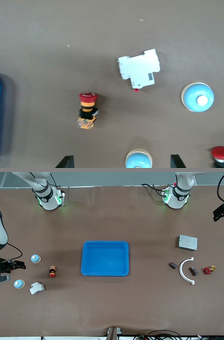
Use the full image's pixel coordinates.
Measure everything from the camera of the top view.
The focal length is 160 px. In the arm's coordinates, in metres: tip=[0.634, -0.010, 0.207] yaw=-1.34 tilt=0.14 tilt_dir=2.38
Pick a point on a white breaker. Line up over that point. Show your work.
White breaker: at (139, 73)
Spot straight below the gripper: (138, 106)
Gap right in the image ≈ 0.007 m
Gap up in the image ≈ 0.077 m
Image right, in the arm's axes = (cos(yaw), sin(yaw)) = (cos(-1.34), sin(-1.34)) = (0.229, -0.973)
Image up, in the arm's axes = (-sin(yaw), cos(yaw)) = (0.973, 0.229)
Move = gap right × image right + gap up × image up = 0.007 × (0.229, -0.973) + 0.077 × (0.973, 0.229) = (0.077, 0.011) m
Target = tip + move = (0.634, -0.010) + (0.077, 0.011) = (0.711, 0.001) m
Length of the move = √(0.077² + 0.011²) = 0.078 m
Lined up already (within 0.02 m)? 0.078 ≥ 0.02, so no
